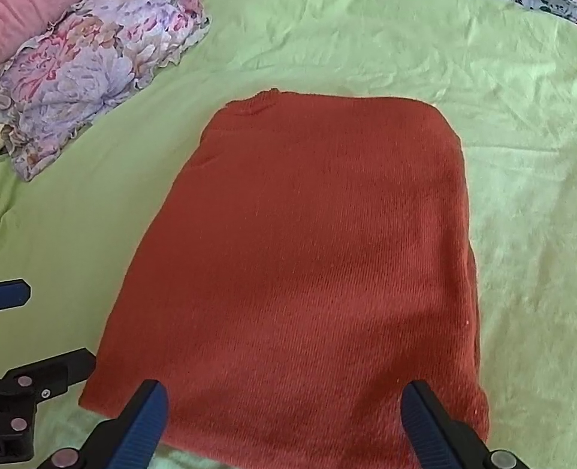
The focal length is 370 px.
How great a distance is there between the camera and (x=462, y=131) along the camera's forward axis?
30.4 centimetres

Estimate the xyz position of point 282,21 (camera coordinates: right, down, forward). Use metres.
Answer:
(-0.008, -0.311, 0.474)

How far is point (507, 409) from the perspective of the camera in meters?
0.157

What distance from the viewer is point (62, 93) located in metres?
0.492

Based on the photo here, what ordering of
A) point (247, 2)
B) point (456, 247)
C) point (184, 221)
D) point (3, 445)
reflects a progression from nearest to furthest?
point (3, 445) → point (456, 247) → point (184, 221) → point (247, 2)

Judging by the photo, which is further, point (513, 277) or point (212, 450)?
point (513, 277)

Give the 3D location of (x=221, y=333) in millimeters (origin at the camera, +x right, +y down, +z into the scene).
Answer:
(-37, 54, 197)

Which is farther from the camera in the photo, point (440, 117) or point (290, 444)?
point (440, 117)

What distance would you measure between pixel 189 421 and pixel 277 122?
24.1 centimetres

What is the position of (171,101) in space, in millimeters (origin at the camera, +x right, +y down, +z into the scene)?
(-163, -192, 482)

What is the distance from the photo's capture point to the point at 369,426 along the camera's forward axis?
6.03 inches

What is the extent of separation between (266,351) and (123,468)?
122 millimetres

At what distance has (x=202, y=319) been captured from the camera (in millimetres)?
205

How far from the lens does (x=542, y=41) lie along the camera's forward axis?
0.292 meters

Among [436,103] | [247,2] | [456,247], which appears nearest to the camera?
[456,247]

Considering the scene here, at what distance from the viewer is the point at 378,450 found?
0.473ft

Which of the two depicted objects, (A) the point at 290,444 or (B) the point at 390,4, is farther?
(B) the point at 390,4

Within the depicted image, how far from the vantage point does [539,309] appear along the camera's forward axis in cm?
19.0

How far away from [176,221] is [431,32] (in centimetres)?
35.4

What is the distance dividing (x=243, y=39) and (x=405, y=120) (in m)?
0.351

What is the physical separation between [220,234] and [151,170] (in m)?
0.196

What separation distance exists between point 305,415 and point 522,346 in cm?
13.4

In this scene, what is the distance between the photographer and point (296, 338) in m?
0.187
